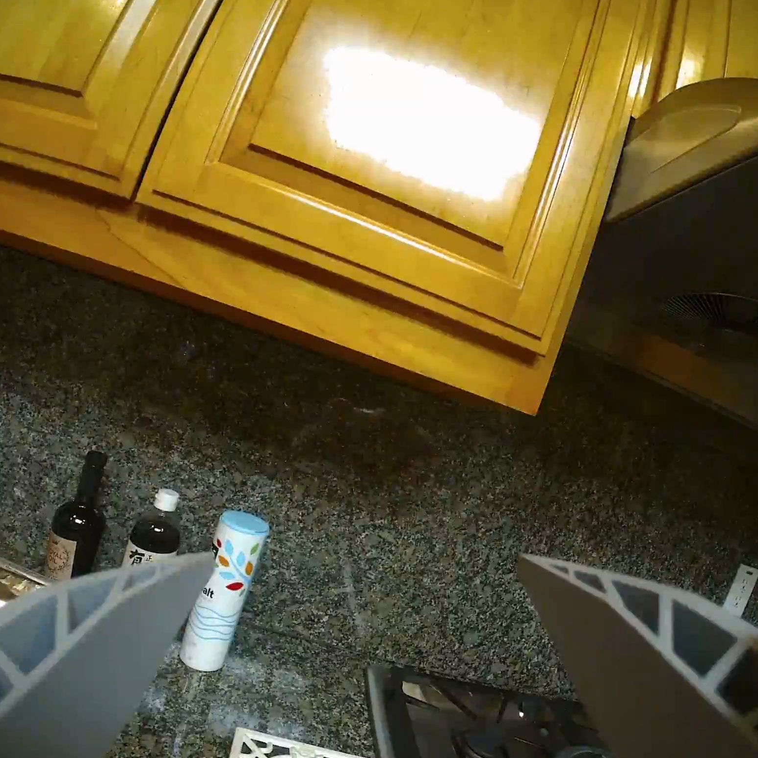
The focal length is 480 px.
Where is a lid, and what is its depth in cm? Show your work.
Location: (244, 522)
Opposite edges: (221, 515), (268, 531)
Apparent span = √((268 - 221)² + (531 - 515)²) = 50 px
Actual span ≈ 6.5 cm
Distance from the camera = focal length × actual span / apparent span = 480 × 6.5 / 50 = 62.4 cm
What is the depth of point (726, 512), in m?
0.87
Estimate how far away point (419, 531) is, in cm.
78.6
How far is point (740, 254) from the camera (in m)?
0.41
